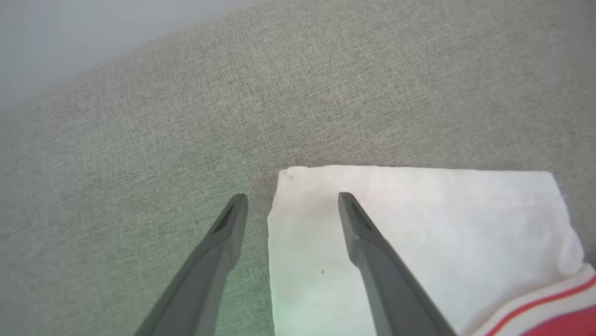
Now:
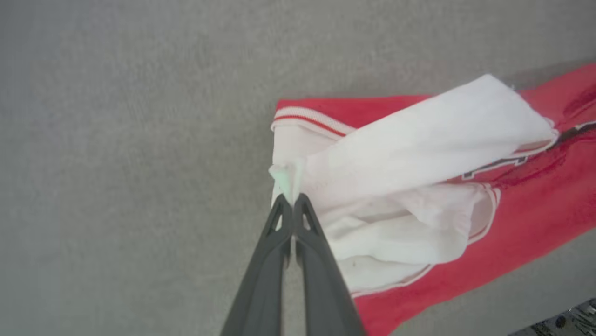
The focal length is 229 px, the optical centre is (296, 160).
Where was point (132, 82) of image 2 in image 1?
out of view
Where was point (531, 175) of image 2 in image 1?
out of view
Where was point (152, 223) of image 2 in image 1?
out of view
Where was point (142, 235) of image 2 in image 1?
out of view
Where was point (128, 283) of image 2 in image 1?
out of view
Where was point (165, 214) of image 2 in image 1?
out of view
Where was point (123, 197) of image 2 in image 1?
out of view
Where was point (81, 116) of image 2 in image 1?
out of view
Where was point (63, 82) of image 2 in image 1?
out of view
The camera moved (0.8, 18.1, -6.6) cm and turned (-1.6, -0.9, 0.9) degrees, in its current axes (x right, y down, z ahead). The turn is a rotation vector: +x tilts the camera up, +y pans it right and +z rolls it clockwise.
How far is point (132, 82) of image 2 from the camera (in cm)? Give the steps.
Same point in image 1: out of view, so can't triangulate
Depth: about 18.9 cm
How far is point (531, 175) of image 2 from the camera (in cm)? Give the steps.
Same point in image 1: out of view, so can't triangulate
Depth: about 17.1 cm
